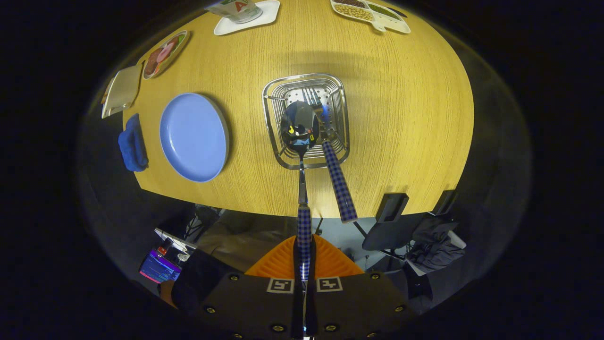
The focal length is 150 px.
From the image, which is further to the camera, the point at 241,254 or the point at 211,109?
the point at 241,254

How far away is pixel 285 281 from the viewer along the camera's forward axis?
62 mm

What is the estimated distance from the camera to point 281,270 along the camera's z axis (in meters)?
0.08

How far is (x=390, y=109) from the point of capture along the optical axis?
195 millimetres

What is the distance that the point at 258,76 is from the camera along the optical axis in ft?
0.62

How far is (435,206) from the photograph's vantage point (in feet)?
0.94

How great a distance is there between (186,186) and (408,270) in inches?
40.41

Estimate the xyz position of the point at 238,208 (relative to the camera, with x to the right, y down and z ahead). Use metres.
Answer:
(-0.165, 0.091, 0.349)

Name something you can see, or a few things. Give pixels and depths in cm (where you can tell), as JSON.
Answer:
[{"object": "folded blue cloth", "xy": [133, 144]}, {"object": "picture plate", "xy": [165, 53]}, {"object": "cup", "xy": [245, 14]}, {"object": "wire cutlery holder", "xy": [271, 118]}, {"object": "fork", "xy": [337, 179], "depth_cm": 13.1}, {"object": "beige card", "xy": [121, 89]}]

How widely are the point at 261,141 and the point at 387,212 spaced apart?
11.63 inches

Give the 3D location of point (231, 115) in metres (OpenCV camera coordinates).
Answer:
(-0.130, -0.122, 0.230)

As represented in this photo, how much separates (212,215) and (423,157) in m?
1.88

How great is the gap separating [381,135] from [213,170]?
0.32m

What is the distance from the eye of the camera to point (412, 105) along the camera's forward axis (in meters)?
0.18

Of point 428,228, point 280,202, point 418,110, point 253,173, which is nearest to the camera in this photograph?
point 418,110

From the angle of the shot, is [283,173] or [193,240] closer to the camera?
[283,173]

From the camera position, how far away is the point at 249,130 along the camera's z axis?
24.2 centimetres

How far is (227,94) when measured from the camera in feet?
0.68
